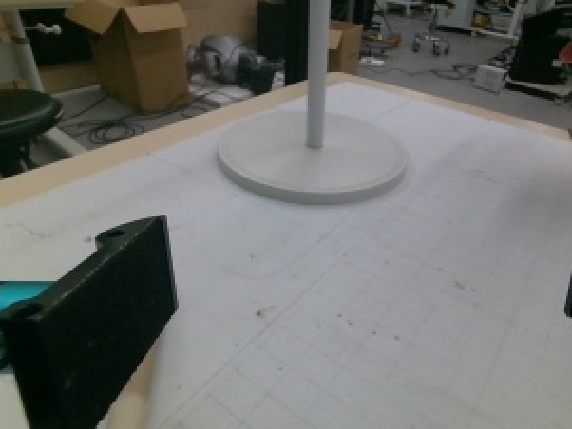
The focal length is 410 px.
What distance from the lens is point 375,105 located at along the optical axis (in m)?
0.617

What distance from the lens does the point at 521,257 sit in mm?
320

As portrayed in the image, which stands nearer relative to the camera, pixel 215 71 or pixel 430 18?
pixel 215 71

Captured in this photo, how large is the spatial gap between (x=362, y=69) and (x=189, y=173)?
2.865 metres

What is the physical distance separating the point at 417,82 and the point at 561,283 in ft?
9.174

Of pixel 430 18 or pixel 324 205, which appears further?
pixel 430 18

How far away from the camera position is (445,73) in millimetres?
3052

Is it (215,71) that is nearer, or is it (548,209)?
(548,209)

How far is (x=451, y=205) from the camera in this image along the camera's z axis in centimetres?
38.2

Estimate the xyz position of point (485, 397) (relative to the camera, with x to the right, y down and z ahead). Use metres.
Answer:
(0.110, 0.102, 0.218)

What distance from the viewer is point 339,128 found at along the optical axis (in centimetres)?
50.0

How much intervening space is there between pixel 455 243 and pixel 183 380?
0.232 meters

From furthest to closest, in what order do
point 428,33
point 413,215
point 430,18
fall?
1. point 430,18
2. point 428,33
3. point 413,215

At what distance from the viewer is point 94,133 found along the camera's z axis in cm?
192.4

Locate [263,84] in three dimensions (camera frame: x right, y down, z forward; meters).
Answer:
(-0.125, -0.744, 2.359)

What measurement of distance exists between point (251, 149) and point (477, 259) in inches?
10.03

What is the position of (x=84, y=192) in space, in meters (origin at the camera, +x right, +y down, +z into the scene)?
(-0.183, -0.020, 0.396)

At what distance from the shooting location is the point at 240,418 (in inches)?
8.35

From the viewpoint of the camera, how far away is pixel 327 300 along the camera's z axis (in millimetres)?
280

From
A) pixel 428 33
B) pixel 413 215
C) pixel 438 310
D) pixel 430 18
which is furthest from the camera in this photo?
pixel 430 18

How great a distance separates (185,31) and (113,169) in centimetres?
249.0

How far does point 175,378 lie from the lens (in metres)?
0.232

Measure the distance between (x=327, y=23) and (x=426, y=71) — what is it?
305.4cm
